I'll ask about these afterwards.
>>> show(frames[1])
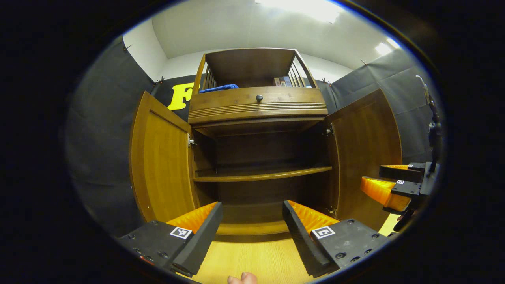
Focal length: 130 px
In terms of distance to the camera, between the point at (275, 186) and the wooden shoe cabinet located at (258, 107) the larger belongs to the point at (275, 186).
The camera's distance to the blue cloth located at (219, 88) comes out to 53 centimetres.
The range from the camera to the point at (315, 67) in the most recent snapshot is 153 centimetres.
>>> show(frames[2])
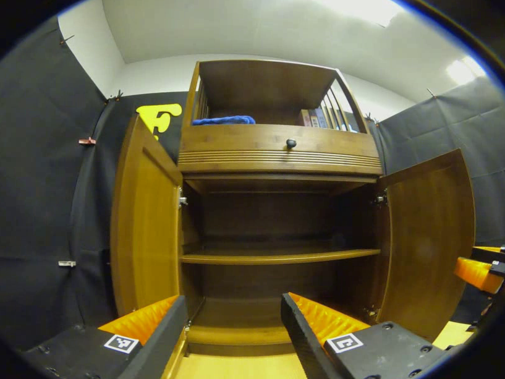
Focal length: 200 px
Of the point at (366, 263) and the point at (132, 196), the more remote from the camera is the point at (366, 263).
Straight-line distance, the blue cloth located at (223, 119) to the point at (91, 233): 87 centimetres.
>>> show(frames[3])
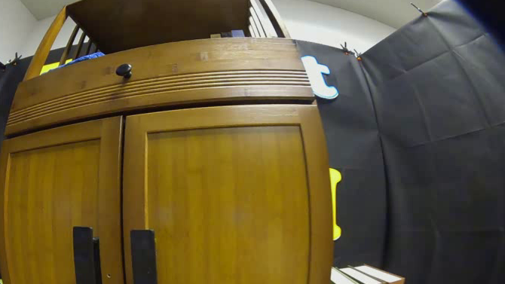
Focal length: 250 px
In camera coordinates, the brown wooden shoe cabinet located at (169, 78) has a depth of 35 centimetres.
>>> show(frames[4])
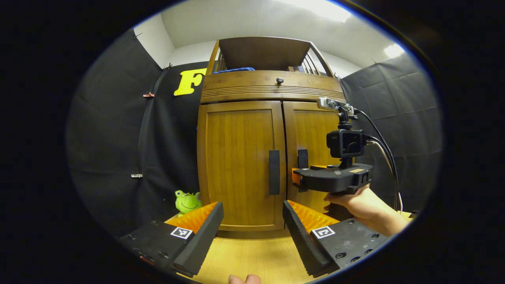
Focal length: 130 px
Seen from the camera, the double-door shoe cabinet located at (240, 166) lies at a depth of 38 centimetres.
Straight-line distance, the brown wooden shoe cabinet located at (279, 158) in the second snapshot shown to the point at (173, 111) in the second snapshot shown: 87 centimetres.
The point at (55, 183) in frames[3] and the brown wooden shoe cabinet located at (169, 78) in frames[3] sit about 26 centimetres from each other.
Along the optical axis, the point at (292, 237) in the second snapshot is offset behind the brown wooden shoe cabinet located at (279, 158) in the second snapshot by 32 centimetres.
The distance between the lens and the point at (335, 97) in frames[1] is 116 centimetres.
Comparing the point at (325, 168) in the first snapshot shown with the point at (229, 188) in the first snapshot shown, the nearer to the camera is the point at (325, 168) in the first snapshot shown.
